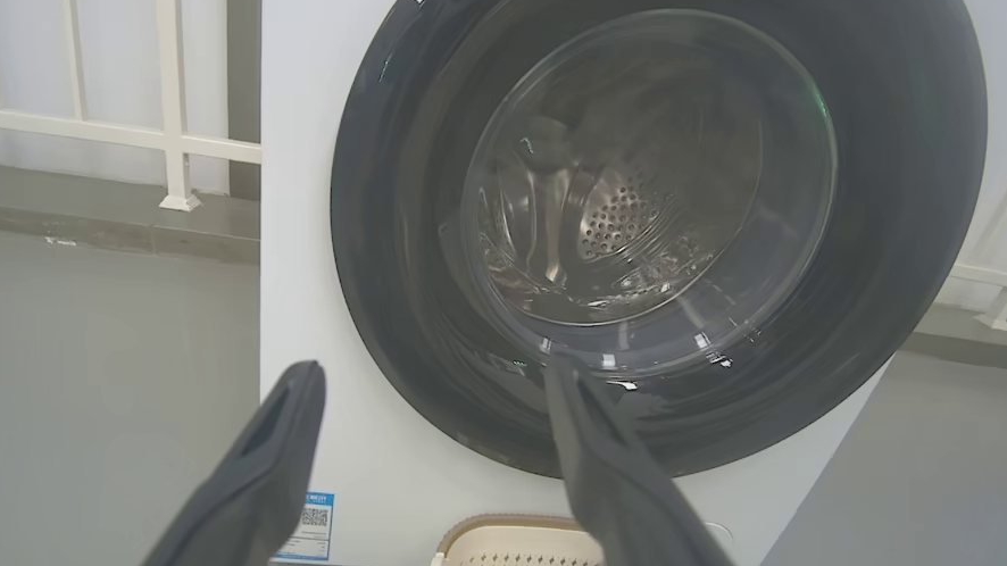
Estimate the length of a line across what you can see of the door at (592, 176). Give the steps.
Actual size: about 45.4 cm
Opposite edges: (331, 176), (980, 176)
Size in pixels = 980 - 331 = 649 px
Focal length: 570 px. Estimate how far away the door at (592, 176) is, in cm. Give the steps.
Depth = focal length * actual size / size in pixels = 570 * 45.4 / 649 = 39.9 cm
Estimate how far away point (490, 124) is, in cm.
41.3
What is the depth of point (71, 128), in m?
1.083
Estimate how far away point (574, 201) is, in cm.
47.7
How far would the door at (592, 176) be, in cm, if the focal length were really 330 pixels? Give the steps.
Depth = focal length * actual size / size in pixels = 330 * 45.4 / 649 = 23.1 cm
